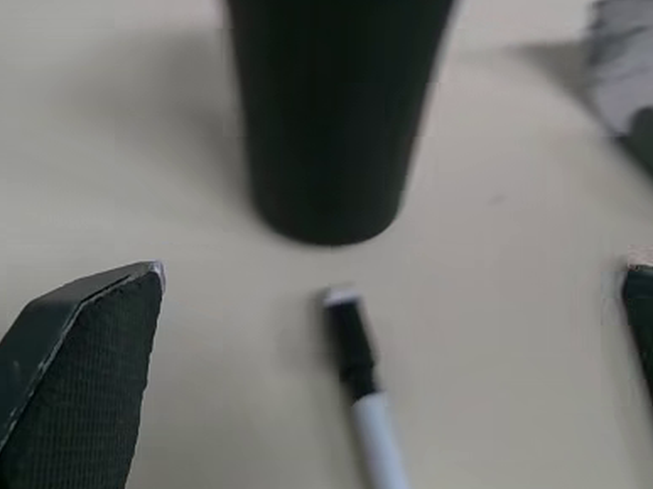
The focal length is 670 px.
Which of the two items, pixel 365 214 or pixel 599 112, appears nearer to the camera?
pixel 365 214

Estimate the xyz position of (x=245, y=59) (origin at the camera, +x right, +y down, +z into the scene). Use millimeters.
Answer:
(-24, -54, 193)

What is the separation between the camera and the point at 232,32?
0.192 metres

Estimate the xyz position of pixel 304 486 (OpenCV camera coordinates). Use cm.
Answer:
(-0.6, 6.3, 17.4)

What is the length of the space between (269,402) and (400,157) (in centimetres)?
8.9

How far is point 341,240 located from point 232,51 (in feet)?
0.242

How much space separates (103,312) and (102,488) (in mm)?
21

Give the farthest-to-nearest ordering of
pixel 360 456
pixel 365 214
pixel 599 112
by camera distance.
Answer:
1. pixel 599 112
2. pixel 365 214
3. pixel 360 456

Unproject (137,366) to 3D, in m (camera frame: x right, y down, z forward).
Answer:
(-0.026, 0.017, 0.092)

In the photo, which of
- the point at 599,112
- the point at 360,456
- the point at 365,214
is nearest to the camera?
the point at 360,456

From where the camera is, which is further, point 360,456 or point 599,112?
point 599,112

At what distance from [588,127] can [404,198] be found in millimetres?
95

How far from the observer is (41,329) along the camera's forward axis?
7.3 centimetres

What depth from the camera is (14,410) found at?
6.3cm

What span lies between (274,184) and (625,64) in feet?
0.604

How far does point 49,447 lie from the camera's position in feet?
0.219

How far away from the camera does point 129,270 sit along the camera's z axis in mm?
97

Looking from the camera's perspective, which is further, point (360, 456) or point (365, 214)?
point (365, 214)

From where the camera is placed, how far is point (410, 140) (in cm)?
21.5

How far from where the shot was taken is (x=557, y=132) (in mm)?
277

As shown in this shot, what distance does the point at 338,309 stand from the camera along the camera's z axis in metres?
0.205

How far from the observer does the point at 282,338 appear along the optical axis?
204mm

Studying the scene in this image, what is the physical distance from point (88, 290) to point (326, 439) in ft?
0.381
